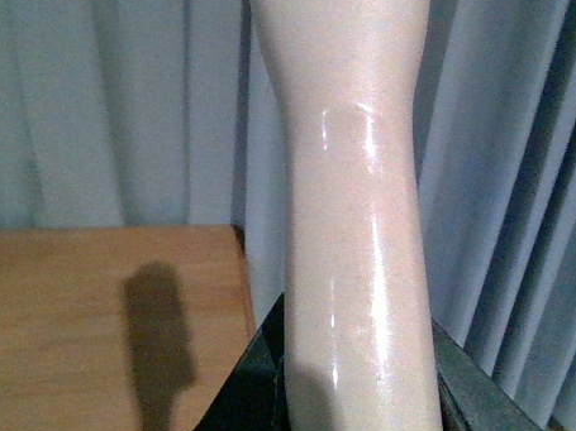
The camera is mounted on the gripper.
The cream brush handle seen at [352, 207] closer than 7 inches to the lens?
yes
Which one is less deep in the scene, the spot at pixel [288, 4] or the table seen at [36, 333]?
the spot at pixel [288, 4]
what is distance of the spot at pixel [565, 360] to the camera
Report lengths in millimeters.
approximately 956 millimeters
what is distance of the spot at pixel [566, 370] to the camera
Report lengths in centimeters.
approximately 97.5 centimeters
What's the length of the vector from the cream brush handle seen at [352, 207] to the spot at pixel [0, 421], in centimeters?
approximately 49.8 centimeters
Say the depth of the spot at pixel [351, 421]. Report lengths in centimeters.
approximately 6.8 centimeters
